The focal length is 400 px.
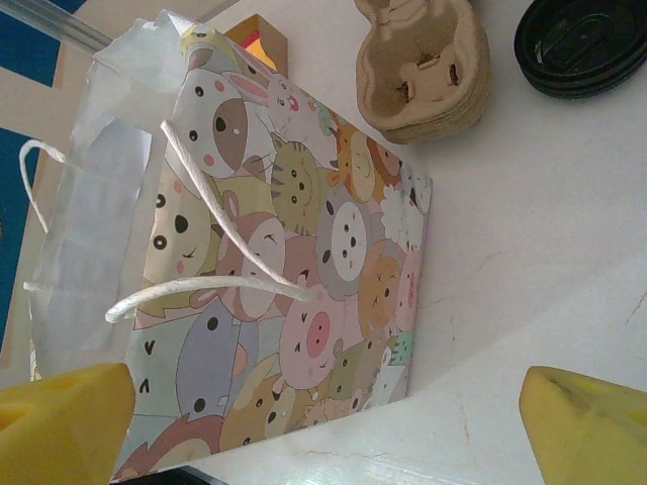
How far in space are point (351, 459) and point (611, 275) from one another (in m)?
0.274

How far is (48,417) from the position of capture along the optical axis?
2.65 inches

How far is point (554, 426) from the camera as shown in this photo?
8.2 centimetres

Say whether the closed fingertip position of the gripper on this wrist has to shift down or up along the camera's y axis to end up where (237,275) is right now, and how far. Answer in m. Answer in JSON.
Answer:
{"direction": "up", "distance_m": 0.021}

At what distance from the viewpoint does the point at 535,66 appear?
29.9 cm

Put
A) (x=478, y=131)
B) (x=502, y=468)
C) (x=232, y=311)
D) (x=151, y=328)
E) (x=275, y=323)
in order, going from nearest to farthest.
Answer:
(x=151, y=328)
(x=232, y=311)
(x=275, y=323)
(x=502, y=468)
(x=478, y=131)

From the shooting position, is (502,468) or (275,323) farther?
(502,468)

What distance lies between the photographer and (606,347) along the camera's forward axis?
274 millimetres

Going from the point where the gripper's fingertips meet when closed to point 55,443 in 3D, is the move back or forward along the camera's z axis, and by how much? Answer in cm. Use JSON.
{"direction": "back", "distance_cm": 2.5}

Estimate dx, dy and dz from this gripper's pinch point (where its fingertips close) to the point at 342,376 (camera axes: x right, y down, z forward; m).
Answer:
(0.012, 0.051, 0.158)

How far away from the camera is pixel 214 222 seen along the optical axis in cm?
14.5

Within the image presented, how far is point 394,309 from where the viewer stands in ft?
0.986

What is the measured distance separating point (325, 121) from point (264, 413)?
0.155m

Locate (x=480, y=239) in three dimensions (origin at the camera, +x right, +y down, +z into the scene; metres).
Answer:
(0.136, -0.002, 0.339)

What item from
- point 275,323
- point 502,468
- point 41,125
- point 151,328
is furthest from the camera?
point 41,125

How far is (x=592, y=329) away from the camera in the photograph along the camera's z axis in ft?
0.920

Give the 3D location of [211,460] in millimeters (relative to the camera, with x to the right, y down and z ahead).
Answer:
(-137, 272, 493)

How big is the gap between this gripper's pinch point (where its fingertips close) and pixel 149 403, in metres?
0.078

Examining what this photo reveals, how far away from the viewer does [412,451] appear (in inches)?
13.52

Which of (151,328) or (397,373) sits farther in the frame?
(397,373)

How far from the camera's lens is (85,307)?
0.808 ft

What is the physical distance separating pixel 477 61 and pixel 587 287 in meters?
0.183

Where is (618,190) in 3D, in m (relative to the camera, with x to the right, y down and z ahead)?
(0.215, -0.038, 0.285)

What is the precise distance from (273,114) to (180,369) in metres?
0.112

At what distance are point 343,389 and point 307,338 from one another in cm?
6.8

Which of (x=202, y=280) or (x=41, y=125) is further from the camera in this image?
(x=41, y=125)

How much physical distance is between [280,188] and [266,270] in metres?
0.038
